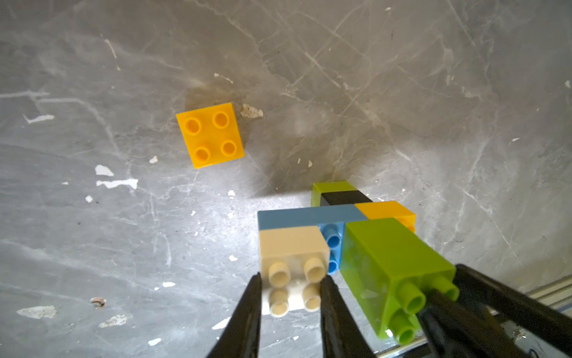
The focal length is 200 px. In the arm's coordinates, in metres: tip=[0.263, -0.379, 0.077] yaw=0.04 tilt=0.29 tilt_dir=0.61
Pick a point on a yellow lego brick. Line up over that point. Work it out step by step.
Yellow lego brick: pixel (209, 128)
Spot straight below the gripper: (287, 287)
Gap right in the picture ≈ -0.033 m
Gap up in the picture ≈ 0.065 m
Picture right, in the arm's axes = (cos(yaw), sin(yaw)) = (cos(0.04), sin(0.04)) = (0.999, 0.040)
Picture up, in the arm's axes = (-sin(yaw), cos(yaw)) = (-0.040, 0.999)
Move = gap right × picture right + gap up × picture up = -0.033 × (0.999, 0.040) + 0.065 × (-0.040, 0.999) = (-0.036, 0.064) m
Target = tip + move = (0.263, -0.379) + (-0.036, 0.064) = (0.227, -0.315) m
Distance to move = √((-0.036)² + 0.064²) = 0.073 m
Lined up already (within 0.02 m)? 0.073 ≥ 0.02, so no
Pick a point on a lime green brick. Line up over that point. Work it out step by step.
Lime green brick: pixel (392, 269)
Spot straight below the gripper: (287, 287)
Gap right in the picture ≈ 0.039 m
Gap up in the picture ≈ 0.019 m
Picture right, in the arm's axes = (cos(yaw), sin(yaw)) = (cos(0.04), sin(0.04)) = (0.999, 0.040)
Picture up, in the arm's axes = (-sin(yaw), cos(yaw)) = (-0.040, 0.999)
Move = gap right × picture right + gap up × picture up = 0.039 × (0.999, 0.040) + 0.019 × (-0.040, 0.999) = (0.038, 0.021) m
Target = tip + move = (0.263, -0.379) + (0.038, 0.021) = (0.301, -0.358) m
Distance to move = √(0.038² + 0.021²) = 0.043 m
Lined up already (within 0.02 m)? 0.043 ≥ 0.02, so no
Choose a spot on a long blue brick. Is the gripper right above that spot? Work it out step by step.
Long blue brick: pixel (330, 218)
Spot straight below the gripper: (287, 287)
Gap right in the picture ≈ 0.031 m
Gap up in the picture ≈ 0.020 m
Picture right, in the arm's axes = (cos(yaw), sin(yaw)) = (cos(0.04), sin(0.04)) = (0.999, 0.040)
Picture up, in the arm's axes = (-sin(yaw), cos(yaw)) = (-0.040, 0.999)
Move = gap right × picture right + gap up × picture up = 0.031 × (0.999, 0.040) + 0.020 × (-0.040, 0.999) = (0.030, 0.021) m
Target = tip + move = (0.263, -0.379) + (0.030, 0.021) = (0.293, -0.358) m
Distance to move = √(0.030² + 0.021²) = 0.037 m
Lined up (within 0.02 m)? 0.037 ≥ 0.02, so no
